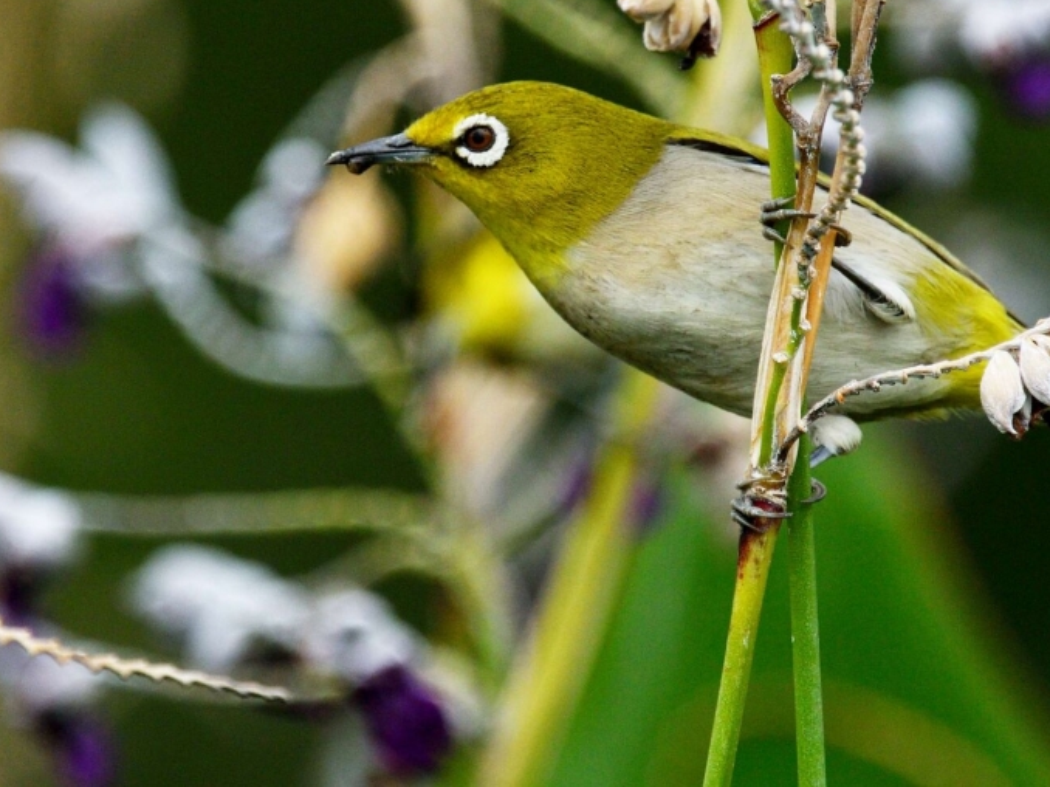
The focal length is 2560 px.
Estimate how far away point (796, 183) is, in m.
0.27
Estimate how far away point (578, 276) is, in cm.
33.6
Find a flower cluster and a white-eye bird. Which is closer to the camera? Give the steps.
Flower cluster: at (307, 642), depth ~ 37.9 cm
White-eye bird: at (714, 262), depth ~ 33.0 cm
Depths: 33.0 < 37.9
Closer: white-eye bird
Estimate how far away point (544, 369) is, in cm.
43.1
